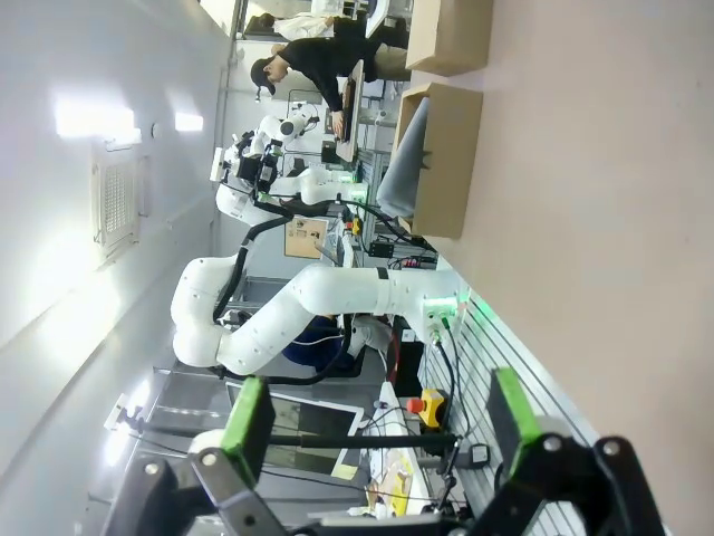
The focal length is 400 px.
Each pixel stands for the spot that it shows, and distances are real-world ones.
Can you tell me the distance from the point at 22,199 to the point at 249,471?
2342 mm

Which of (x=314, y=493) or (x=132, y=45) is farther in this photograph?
(x=314, y=493)

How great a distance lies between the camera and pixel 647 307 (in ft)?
0.820

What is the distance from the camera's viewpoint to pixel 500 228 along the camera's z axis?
505 mm

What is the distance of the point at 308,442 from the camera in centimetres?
63.5

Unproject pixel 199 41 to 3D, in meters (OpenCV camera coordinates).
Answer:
(-1.782, -2.628, 3.751)

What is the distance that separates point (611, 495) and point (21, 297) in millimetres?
2453

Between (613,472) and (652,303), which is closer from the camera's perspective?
(613,472)

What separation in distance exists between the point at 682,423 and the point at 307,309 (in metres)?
0.764

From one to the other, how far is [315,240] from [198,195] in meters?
1.986

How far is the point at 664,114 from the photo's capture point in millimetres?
226

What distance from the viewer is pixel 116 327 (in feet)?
9.369

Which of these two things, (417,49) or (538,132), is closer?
(538,132)

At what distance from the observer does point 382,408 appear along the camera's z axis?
46.05 inches

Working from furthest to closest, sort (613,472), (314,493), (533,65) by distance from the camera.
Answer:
1. (314,493)
2. (533,65)
3. (613,472)

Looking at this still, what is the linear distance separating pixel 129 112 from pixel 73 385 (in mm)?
2076

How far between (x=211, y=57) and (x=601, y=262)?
512.3 centimetres

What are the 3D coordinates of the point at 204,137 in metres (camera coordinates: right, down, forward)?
(-1.876, -1.689, 4.500)

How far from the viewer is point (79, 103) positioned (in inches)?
77.31

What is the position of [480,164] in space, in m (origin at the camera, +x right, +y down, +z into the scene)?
(0.185, -0.166, 0.570)

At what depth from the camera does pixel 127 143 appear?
2.659m

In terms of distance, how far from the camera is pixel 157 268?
356.0cm

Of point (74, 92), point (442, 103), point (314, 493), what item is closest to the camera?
point (442, 103)
